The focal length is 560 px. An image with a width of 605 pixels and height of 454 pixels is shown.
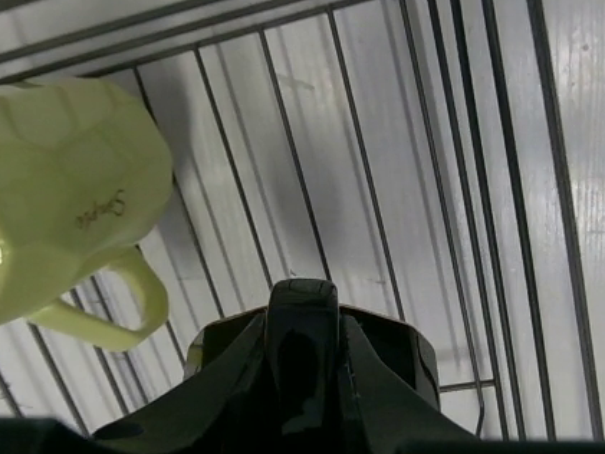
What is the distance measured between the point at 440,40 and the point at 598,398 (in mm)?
211

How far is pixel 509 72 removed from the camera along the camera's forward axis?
0.254 meters

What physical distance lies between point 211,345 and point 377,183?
0.492ft

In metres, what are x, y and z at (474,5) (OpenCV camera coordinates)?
(0.076, -0.097, 0.248)

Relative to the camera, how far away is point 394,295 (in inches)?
11.64

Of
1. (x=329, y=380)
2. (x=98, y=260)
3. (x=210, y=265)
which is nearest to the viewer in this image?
(x=329, y=380)

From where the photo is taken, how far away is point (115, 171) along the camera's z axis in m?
0.221

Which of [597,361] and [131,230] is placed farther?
[597,361]

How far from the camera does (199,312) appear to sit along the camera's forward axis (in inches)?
12.55

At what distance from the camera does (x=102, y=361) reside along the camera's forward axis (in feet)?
1.113

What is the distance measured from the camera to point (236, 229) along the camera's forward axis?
29.8 centimetres

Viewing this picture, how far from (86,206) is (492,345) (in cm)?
21.3

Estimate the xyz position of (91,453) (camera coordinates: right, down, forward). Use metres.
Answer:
(-0.013, 0.013, 0.033)

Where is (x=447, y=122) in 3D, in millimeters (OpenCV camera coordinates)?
(68, -49, 265)

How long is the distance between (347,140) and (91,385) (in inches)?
8.64

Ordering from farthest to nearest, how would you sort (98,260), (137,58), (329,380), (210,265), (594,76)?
1. (210,265)
2. (137,58)
3. (594,76)
4. (98,260)
5. (329,380)

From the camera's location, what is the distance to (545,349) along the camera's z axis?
293 mm

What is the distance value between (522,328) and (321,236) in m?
0.118

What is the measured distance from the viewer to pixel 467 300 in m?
0.291

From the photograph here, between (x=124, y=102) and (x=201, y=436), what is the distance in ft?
0.675

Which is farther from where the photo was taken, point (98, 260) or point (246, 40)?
point (246, 40)

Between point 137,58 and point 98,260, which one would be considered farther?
point 137,58

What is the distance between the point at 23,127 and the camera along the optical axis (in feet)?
0.624
